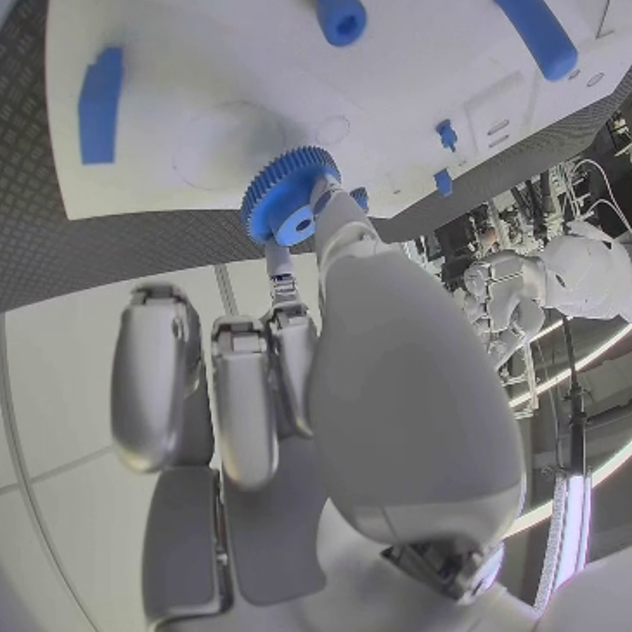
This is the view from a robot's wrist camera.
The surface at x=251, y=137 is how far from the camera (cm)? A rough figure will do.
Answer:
11cm
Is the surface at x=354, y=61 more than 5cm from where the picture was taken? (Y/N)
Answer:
Y
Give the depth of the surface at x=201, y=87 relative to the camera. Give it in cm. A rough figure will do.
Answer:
7cm
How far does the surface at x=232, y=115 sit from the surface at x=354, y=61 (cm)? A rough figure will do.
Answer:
6cm
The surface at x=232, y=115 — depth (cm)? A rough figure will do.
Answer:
9cm
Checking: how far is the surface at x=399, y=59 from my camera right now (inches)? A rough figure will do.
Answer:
3in
